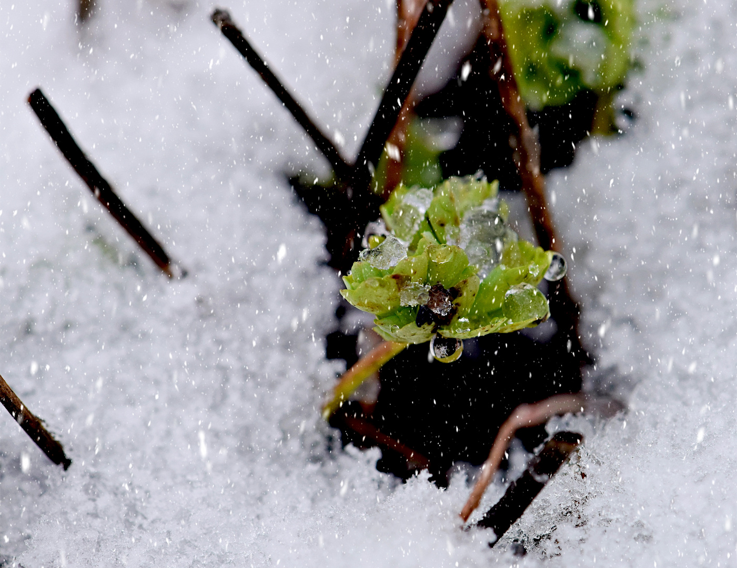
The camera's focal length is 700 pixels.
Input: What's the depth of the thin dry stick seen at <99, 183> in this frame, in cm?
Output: 10.4 centimetres.
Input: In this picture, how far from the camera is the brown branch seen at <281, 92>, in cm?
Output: 10.8 centimetres.
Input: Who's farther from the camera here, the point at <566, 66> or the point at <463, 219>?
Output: The point at <566, 66>.
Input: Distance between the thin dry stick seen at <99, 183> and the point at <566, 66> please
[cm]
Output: 7.6 centimetres.
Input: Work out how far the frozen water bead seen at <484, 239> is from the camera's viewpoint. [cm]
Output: 9.1 centimetres.
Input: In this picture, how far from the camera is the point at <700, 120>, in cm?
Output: 11.3 centimetres.
